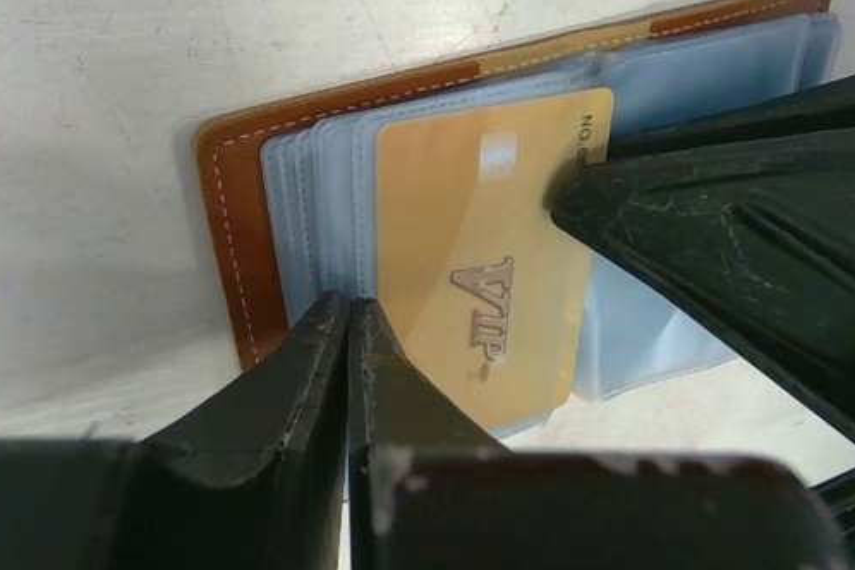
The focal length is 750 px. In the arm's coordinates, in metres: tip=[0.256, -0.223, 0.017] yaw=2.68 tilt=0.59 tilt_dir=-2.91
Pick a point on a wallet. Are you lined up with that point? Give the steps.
Wallet: pixel (284, 151)
Where the gripper would land: (323, 277)
Gap right in the picture ≈ -0.009 m
Gap up in the picture ≈ 0.034 m
Picture right, in the arm's axes = (cos(yaw), sin(yaw)) = (cos(2.68), sin(2.68)) = (-0.895, 0.445)
Picture up, in the arm's axes = (-sin(yaw), cos(yaw)) = (-0.445, -0.895)
Move = gap right × picture right + gap up × picture up = -0.009 × (-0.895, 0.445) + 0.034 × (-0.445, -0.895) = (-0.007, -0.034) m
Target = tip + move = (0.256, -0.223) + (-0.007, -0.034) = (0.249, -0.257) m
Length of the move = √((-0.007)² + (-0.034)²) = 0.035 m
Lined up (within 0.02 m)? 0.035 ≥ 0.02, so no
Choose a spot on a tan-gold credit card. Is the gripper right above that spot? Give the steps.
Tan-gold credit card: pixel (481, 266)
Where the gripper would land: (323, 277)
Gap right in the picture ≈ 0.032 m
Gap up in the picture ≈ 0.001 m
Picture right, in the arm's axes = (cos(yaw), sin(yaw)) = (cos(2.68), sin(2.68)) = (-0.895, 0.445)
Picture up, in the arm's axes = (-sin(yaw), cos(yaw)) = (-0.445, -0.895)
Move = gap right × picture right + gap up × picture up = 0.032 × (-0.895, 0.445) + 0.001 × (-0.445, -0.895) = (-0.029, 0.013) m
Target = tip + move = (0.256, -0.223) + (-0.029, 0.013) = (0.227, -0.210) m
Length of the move = √((-0.029)² + 0.013²) = 0.032 m
Lined up (within 0.02 m)? 0.032 ≥ 0.02, so no
